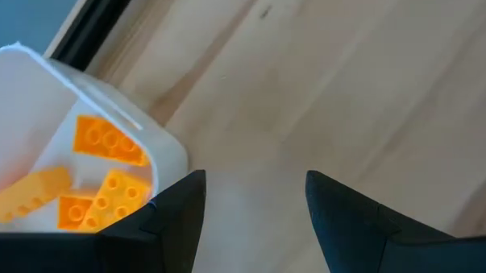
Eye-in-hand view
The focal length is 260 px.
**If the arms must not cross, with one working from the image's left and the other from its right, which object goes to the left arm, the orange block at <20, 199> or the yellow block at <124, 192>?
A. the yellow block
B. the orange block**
B

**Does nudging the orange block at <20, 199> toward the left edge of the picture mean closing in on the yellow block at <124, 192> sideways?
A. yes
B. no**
B

